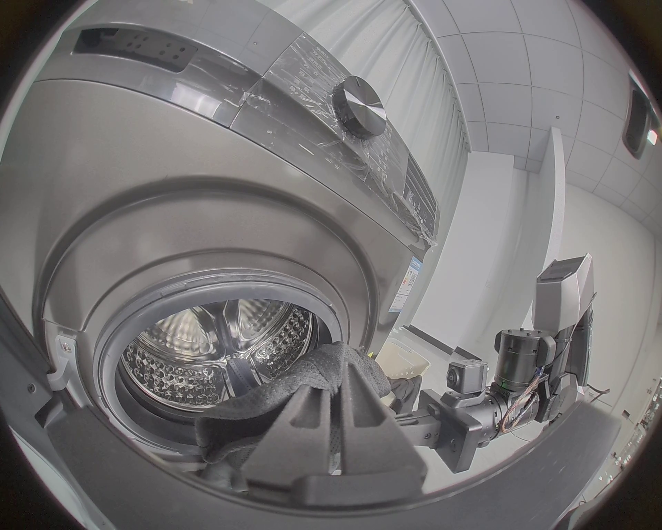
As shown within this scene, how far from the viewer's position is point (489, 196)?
1922 millimetres

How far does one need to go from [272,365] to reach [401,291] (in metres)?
0.421

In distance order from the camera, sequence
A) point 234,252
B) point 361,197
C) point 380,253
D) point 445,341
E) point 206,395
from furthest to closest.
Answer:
point 445,341
point 206,395
point 380,253
point 361,197
point 234,252

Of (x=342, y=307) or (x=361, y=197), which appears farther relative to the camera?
(x=342, y=307)

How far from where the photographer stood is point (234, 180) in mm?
105

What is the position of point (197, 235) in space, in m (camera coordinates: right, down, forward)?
(-0.096, -0.020, 0.110)

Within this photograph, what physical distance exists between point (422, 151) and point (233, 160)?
1.581 meters

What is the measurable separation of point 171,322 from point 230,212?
0.437 m

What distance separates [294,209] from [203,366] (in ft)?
1.808

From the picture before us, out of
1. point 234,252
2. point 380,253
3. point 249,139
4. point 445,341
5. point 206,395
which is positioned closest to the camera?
point 249,139

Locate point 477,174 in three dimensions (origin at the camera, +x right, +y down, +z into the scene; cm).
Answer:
(221.2, -135.1, 203.6)

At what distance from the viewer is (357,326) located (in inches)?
11.10

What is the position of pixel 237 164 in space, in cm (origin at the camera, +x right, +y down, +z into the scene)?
(-6.1, -6.6, 10.0)

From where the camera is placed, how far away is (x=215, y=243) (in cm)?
12.0

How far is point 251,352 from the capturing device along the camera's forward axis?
51.6cm

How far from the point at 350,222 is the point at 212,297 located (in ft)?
0.471

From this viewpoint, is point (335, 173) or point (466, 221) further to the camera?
point (466, 221)

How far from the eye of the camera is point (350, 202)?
171 mm

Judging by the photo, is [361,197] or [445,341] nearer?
[361,197]

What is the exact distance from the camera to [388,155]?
18.1 cm

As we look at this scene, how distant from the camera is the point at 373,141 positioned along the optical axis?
158 millimetres

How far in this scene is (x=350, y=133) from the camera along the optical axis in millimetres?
134

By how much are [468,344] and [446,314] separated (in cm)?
55.8
